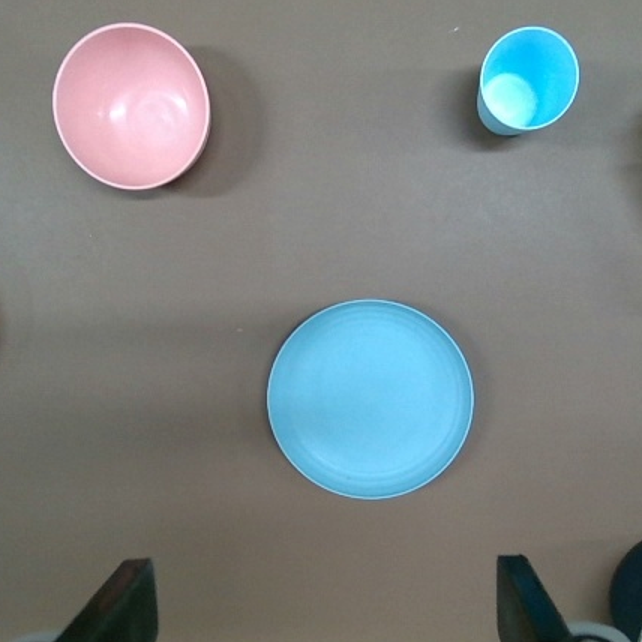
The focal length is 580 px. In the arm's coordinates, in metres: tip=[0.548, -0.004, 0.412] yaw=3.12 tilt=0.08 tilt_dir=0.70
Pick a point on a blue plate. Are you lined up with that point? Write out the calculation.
Blue plate: at (371, 401)
Going straight down, the gripper lands at: (376, 344)
Offset right in the image ≈ -0.006 m
Offset up in the image ≈ -0.057 m
Image right, in the arm's axes = (cos(yaw), sin(yaw)) = (cos(3.12), sin(3.12)) = (-1.000, 0.022)
Image up, in the arm's axes = (-sin(yaw), cos(yaw)) = (-0.022, -1.000)
Move = offset right × image right + offset up × image up = -0.006 × (-1.000, 0.022) + (-0.057) × (-0.022, -1.000) = (0.007, 0.057) m
Goal = tip + move = (0.548, -0.004) + (0.007, 0.057) = (0.555, 0.053) m
Length of the move = √(0.007² + 0.057²) = 0.057 m
Lined up (within 0.02 m)? 0.057 ≥ 0.02, so no
